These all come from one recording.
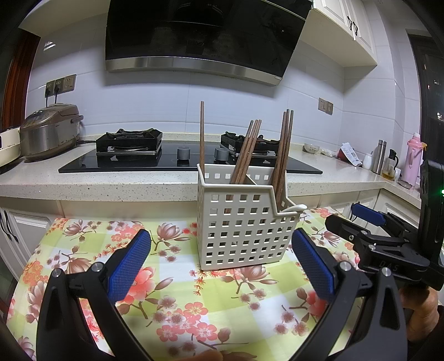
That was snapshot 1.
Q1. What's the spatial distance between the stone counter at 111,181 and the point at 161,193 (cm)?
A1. about 11 centimeters

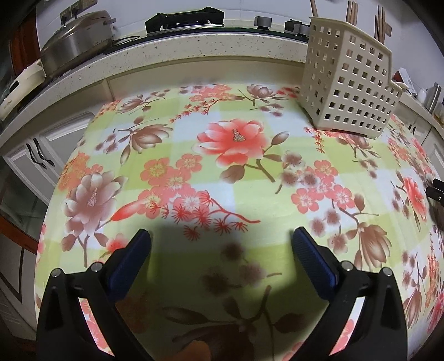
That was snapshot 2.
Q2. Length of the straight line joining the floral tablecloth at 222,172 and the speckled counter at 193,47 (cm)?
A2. about 21 centimeters

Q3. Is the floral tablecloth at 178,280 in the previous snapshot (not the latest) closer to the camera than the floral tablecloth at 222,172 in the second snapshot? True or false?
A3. false

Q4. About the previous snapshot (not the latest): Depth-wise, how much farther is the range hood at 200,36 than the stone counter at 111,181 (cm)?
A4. about 26 centimeters

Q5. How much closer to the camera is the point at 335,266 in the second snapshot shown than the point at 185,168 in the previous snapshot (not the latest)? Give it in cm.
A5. 32 centimeters

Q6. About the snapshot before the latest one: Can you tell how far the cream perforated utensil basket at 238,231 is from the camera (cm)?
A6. about 22 centimeters

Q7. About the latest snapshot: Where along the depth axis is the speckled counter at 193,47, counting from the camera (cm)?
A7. about 20 centimeters

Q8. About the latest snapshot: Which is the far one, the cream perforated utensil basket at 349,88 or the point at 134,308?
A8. the cream perforated utensil basket at 349,88

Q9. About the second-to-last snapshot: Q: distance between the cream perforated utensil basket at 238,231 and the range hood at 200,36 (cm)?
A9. about 78 centimeters

